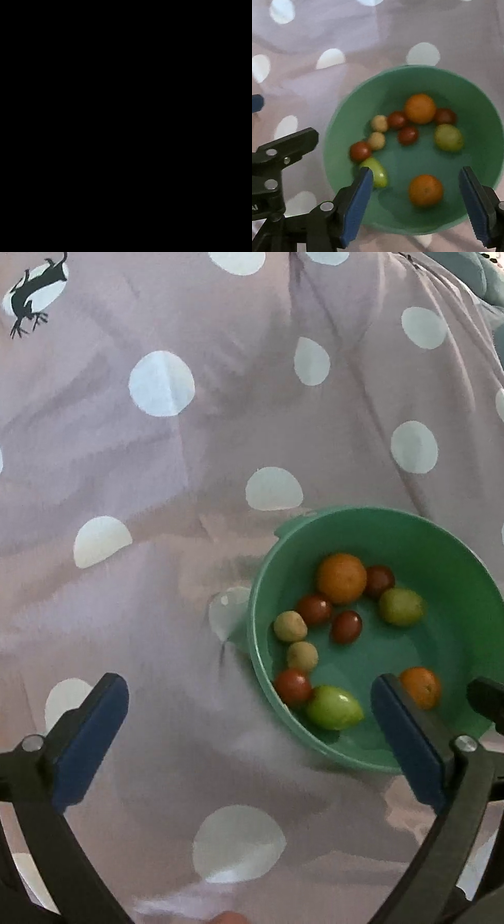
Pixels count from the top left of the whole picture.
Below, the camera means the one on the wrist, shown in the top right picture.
Prompt: Which one's nearer, the spot at pixel (309,57) or the spot at pixel (330,152)?
Response: spot at pixel (330,152)

Prompt: Find which of the green bowl seen at (488,108) and the spot at pixel (286,76) lies farther from the camera.
Response: spot at pixel (286,76)

Prompt: camera distance: the spot at pixel (377,106) less than the spot at pixel (302,91)?
Response: Yes.

Prompt: How far away does the spot at pixel (358,245) sit from the point where this was shot in meters? Leave out the unit.
Response: 0.190

Prompt: What distance is the spot at pixel (303,191) from the camera at in meters? Leave out the unit.
Response: 0.258

